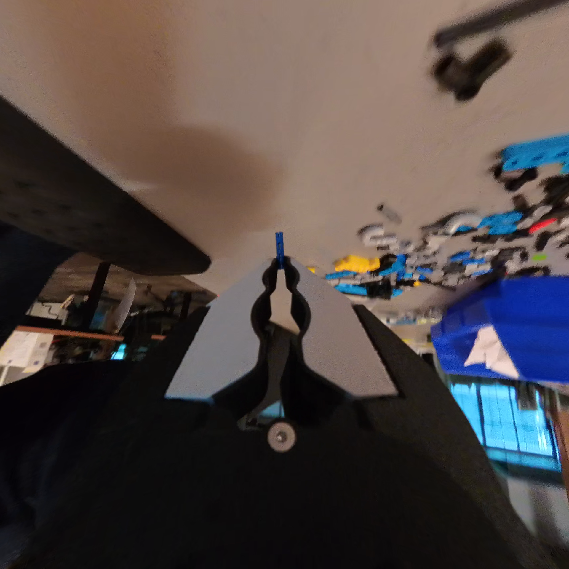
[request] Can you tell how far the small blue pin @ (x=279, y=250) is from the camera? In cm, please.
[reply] 15.1
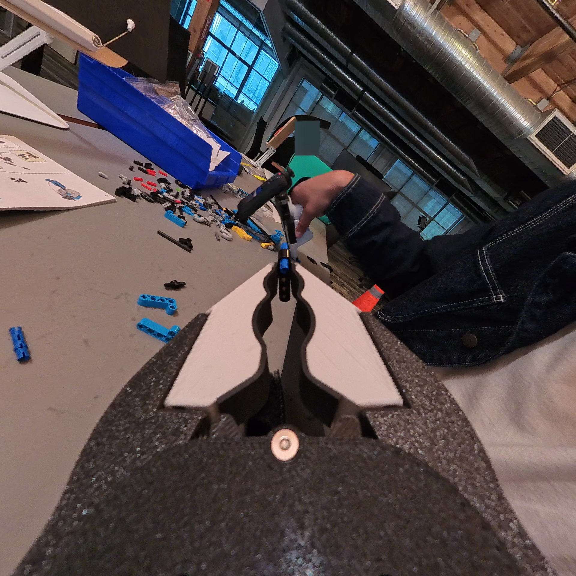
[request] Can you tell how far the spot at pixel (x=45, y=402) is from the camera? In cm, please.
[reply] 13.3
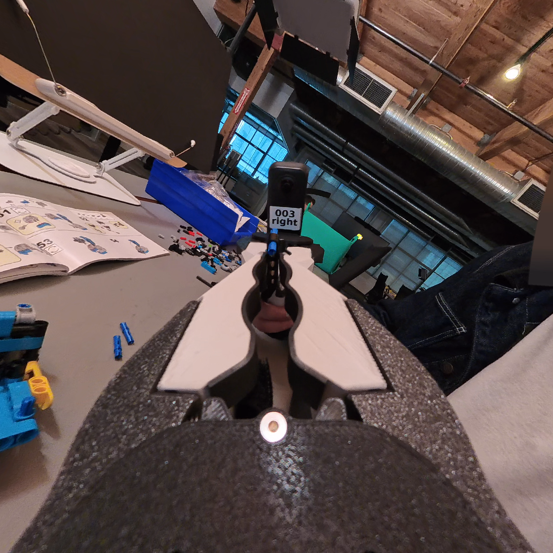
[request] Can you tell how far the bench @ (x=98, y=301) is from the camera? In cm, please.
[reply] 23.4
